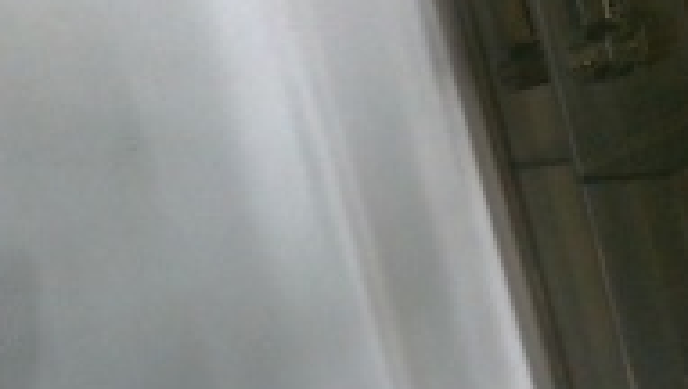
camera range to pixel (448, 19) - 7 inches
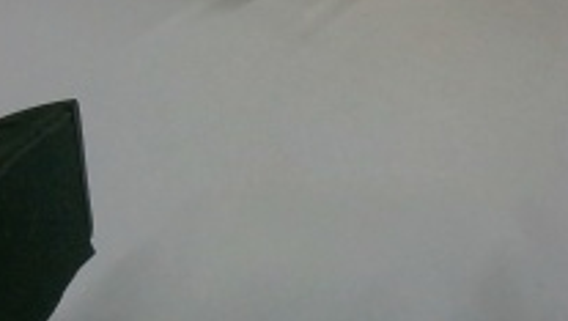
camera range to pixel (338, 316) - 6 inches
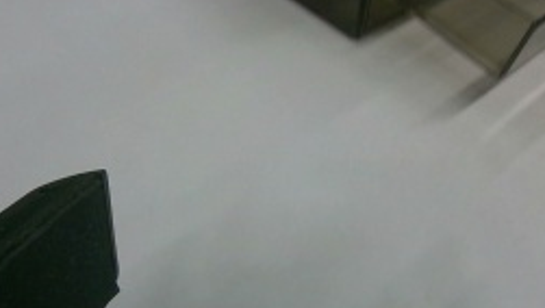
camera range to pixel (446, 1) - 8 inches
